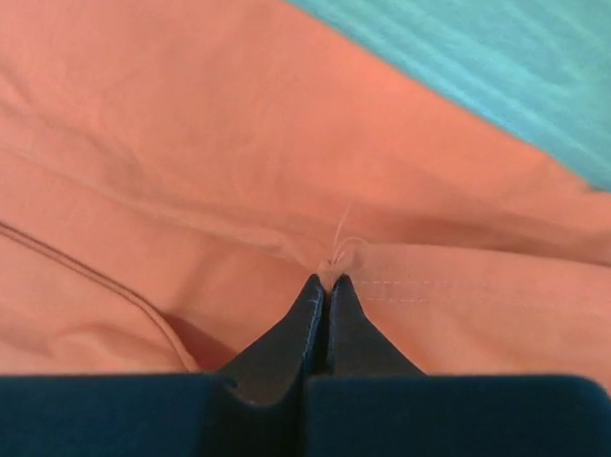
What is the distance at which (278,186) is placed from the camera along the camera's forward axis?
20.1 centimetres

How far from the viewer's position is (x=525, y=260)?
0.199 metres

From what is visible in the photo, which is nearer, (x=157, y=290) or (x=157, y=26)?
(x=157, y=26)

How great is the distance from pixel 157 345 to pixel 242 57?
0.120m

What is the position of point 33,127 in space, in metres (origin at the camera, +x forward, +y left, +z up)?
(0.199, 0.102, 0.038)

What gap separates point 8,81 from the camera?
0.194m

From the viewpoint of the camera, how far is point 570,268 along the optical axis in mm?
199

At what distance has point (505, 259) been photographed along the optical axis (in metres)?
0.199

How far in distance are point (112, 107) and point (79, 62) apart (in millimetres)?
19

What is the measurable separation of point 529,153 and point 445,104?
0.131 ft

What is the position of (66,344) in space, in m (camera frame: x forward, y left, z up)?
(0.214, 0.096, -0.047)

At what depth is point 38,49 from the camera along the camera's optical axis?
0.629 feet

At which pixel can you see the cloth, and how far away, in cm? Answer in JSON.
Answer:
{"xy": [345, 252], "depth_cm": 20.2}

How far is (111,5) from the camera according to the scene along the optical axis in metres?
0.188

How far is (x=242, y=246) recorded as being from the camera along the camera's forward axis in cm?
20.7

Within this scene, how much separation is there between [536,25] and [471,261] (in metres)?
0.095
